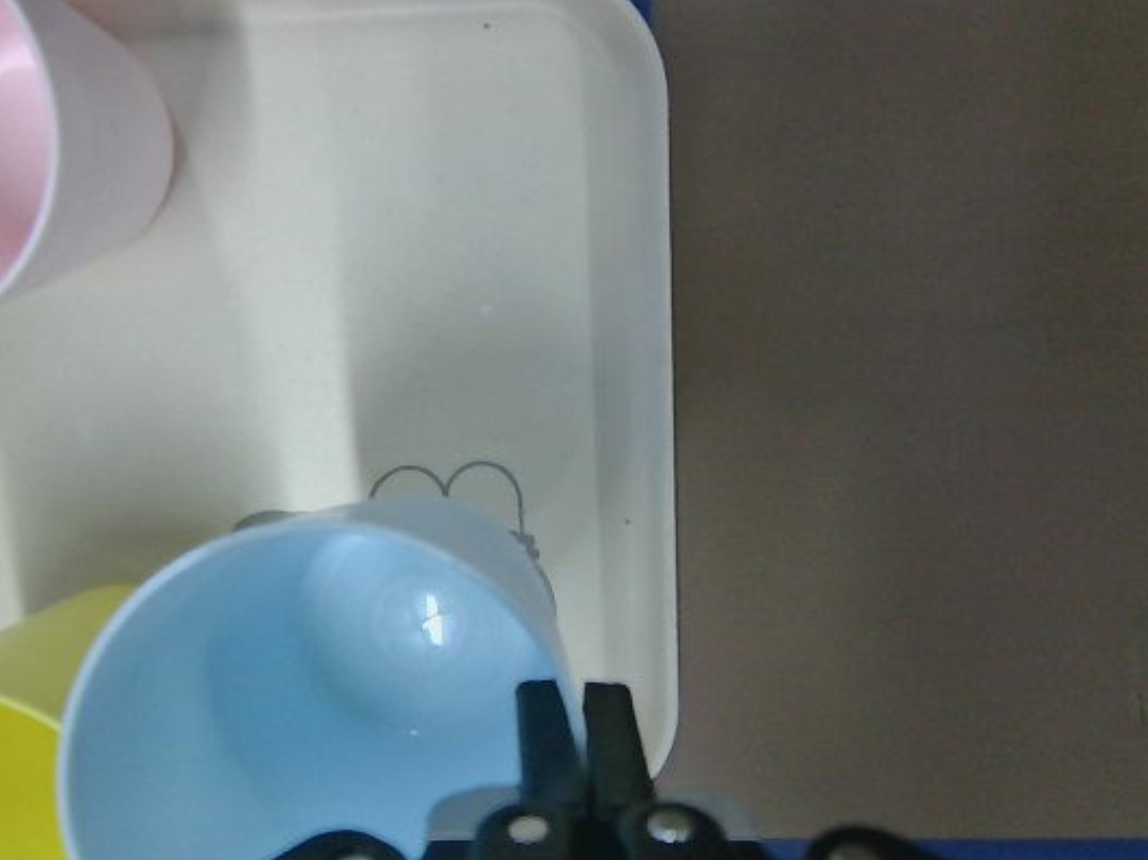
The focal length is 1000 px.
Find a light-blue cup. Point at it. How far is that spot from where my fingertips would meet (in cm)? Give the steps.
Where the fingertips would meet: at (588, 743), depth ~ 16.0 cm
Light-blue cup: at (289, 726), depth ~ 19.7 cm
Ahead = object depth - fingertip depth = 19.7 - 16.0 = 3.7 cm
Right of the fingertips ~ -5.6 cm
Down from the fingertips ~ 1.0 cm
Straight-line distance = sqrt(ahead**2 + right**2 + down**2) = sqrt(3.7**2 + (-5.6)**2 + 1.0**2) = 6.8 cm
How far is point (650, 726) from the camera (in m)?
0.275
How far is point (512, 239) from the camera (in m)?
0.252
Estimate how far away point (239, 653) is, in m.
0.190
